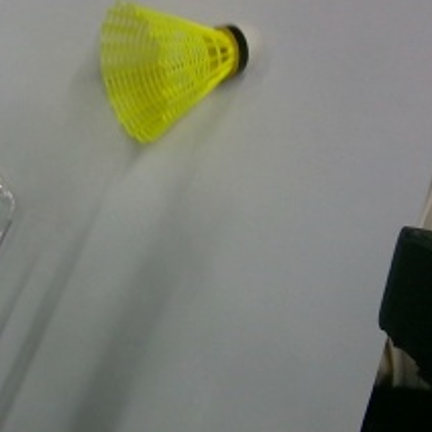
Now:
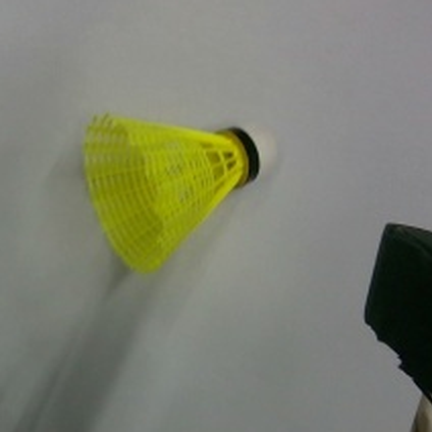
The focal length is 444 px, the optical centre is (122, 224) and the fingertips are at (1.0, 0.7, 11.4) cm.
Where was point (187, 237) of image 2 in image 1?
[186, 118]
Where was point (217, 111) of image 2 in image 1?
[220, 13]
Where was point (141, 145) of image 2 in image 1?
[152, 34]
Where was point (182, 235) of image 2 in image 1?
[181, 114]
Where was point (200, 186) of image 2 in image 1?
[199, 75]
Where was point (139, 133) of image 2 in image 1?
[151, 21]
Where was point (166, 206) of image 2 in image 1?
[170, 90]
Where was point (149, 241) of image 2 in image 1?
[151, 114]
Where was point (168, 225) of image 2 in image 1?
[170, 104]
